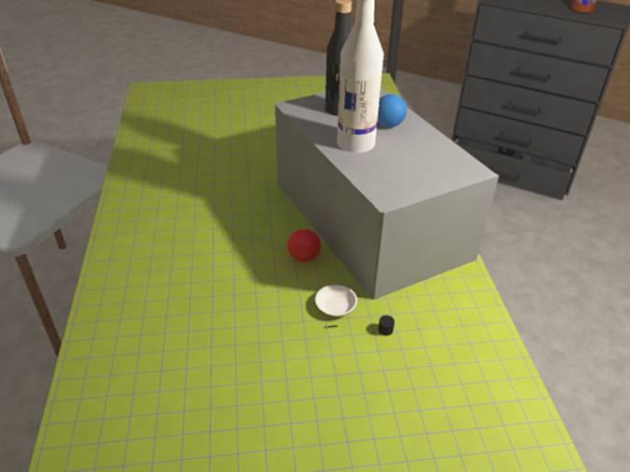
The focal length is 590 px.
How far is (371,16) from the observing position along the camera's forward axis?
1.007 meters

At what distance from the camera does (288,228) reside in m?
1.302

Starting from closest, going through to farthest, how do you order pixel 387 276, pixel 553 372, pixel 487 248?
pixel 387 276, pixel 553 372, pixel 487 248

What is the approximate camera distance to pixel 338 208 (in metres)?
1.155

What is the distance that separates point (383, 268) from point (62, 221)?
1018 millimetres

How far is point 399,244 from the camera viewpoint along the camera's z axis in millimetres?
1076

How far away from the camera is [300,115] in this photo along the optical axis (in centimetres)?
125.9

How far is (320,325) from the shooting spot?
1089 millimetres

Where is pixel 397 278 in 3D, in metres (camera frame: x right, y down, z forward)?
(0.160, 0.082, 1.137)

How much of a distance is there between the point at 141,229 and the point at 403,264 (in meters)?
0.579

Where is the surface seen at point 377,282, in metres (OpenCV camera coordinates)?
(0.118, 0.088, 1.112)

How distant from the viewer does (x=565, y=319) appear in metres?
2.009

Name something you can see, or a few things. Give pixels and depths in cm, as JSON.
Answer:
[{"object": "ball", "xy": [391, 110], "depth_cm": 118.1}, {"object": "bowl", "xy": [336, 300], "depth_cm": 113.3}, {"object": "cap", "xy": [386, 325], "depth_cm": 105.8}]

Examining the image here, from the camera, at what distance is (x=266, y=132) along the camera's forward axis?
5.306ft

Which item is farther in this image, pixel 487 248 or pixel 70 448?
pixel 487 248

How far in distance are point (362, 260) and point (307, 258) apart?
0.123 metres

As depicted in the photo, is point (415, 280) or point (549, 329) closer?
point (415, 280)

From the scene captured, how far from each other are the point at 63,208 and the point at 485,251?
4.923ft
